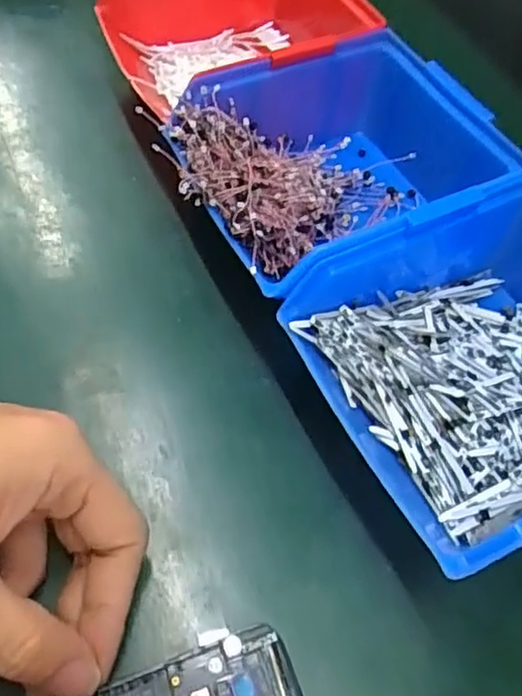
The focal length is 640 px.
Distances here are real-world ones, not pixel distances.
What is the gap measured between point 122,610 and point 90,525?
0.100ft

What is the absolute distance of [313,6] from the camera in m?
0.423

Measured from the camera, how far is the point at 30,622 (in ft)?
0.640

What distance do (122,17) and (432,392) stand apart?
0.280 meters

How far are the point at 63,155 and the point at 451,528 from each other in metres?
0.284

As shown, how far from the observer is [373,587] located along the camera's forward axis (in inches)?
10.33

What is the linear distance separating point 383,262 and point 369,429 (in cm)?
7.1

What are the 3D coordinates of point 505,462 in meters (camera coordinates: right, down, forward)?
(0.100, 0.047, 0.275)

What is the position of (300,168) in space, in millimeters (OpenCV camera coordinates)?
(20, -89, 313)

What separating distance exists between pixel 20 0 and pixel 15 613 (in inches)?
17.03

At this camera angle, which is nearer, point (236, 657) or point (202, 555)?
point (236, 657)

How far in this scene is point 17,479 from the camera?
0.649 feet

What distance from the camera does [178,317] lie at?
313 millimetres

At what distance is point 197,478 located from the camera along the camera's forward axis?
0.898ft

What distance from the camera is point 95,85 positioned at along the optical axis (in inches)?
15.64

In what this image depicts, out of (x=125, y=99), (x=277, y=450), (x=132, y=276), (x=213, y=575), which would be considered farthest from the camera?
(x=125, y=99)

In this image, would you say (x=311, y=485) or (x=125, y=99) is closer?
(x=311, y=485)

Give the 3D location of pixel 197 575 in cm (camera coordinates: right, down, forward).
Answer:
(-2.5, 8.7, 25.3)

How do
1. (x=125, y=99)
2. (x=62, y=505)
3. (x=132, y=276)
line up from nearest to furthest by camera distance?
(x=62, y=505)
(x=132, y=276)
(x=125, y=99)

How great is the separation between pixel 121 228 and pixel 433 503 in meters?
0.202

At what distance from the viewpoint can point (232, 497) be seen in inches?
10.66

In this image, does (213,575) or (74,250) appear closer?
(213,575)

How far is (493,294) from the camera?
32.9 cm
